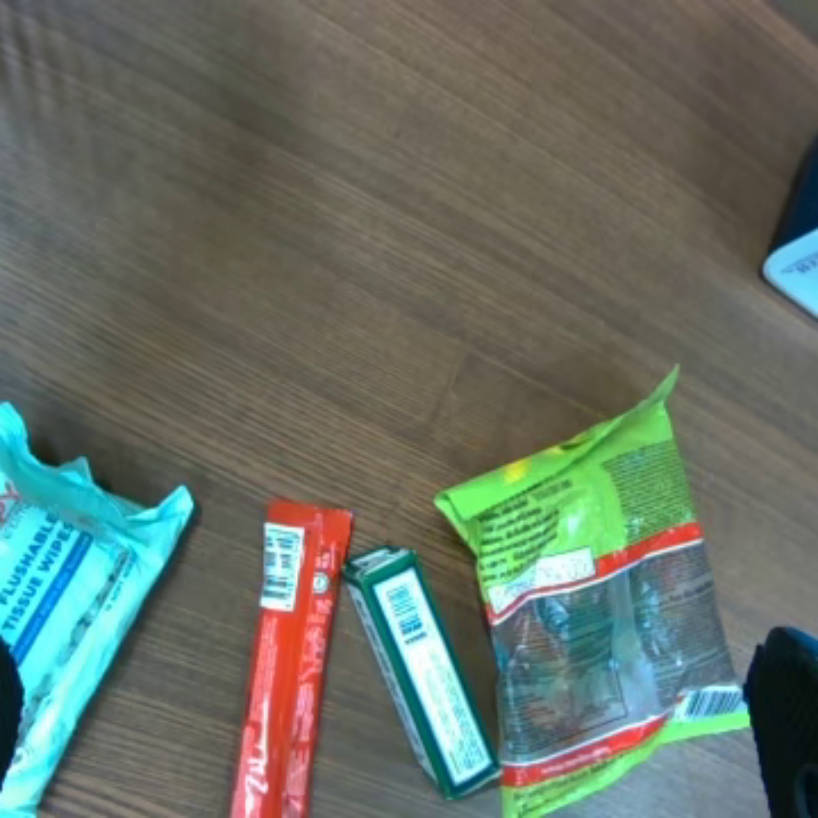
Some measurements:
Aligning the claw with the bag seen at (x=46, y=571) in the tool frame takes 112 millimeters left and 82 millimeters down.
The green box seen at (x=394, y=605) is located 187 millimeters from the end effector's fingertips.
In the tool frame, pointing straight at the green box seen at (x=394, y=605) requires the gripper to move down.
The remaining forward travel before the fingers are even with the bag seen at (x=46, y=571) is 122 millimeters.
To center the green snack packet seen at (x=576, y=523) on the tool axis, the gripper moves 77 millimeters right and 103 millimeters down.
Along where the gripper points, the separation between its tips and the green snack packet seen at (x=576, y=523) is 181 millimeters.
